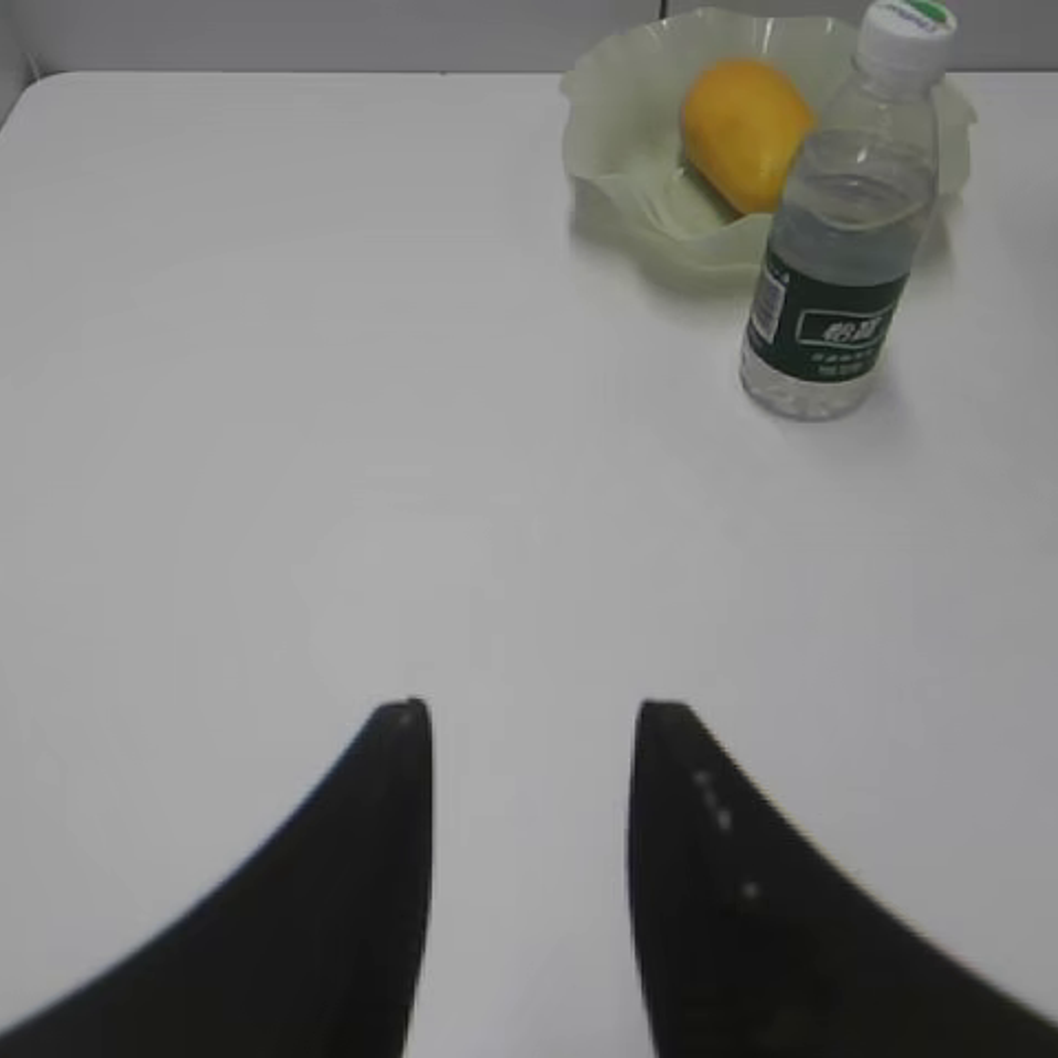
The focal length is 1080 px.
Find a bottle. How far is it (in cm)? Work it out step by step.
Pixel: (860, 188)
Endpoints: (785, 183), (925, 231)
Size in pixels = sqrt((925 - 785)^2 + (231 - 183)^2) = 148 px
Physical size ≈ 5.5 cm
Depth = focal length * physical size / size in pixels = 1080 * 5.5 / 148 = 40.1 cm
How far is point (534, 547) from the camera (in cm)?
42.9
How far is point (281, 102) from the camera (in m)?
0.655
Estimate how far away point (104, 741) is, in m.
0.372
